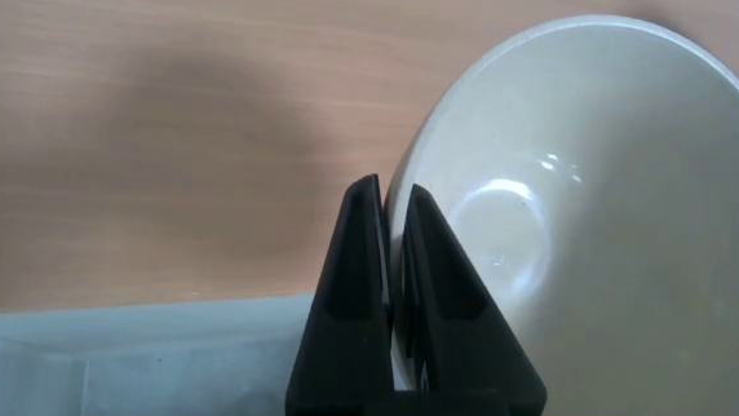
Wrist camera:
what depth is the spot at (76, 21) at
25.3cm
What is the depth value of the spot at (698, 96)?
14.7cm
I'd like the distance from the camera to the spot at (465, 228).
16.8cm
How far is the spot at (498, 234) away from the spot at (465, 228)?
1.6cm
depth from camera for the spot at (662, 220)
17.0cm
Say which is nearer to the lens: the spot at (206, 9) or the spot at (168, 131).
the spot at (168, 131)
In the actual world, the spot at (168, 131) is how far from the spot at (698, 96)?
25.1cm
